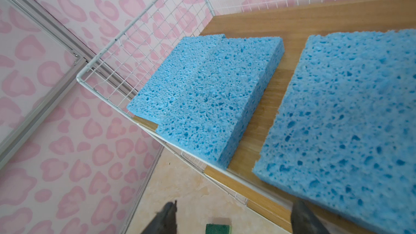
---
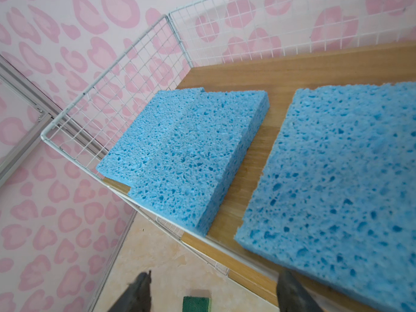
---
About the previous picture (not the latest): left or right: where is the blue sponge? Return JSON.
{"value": "right"}

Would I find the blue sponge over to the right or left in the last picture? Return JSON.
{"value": "right"}

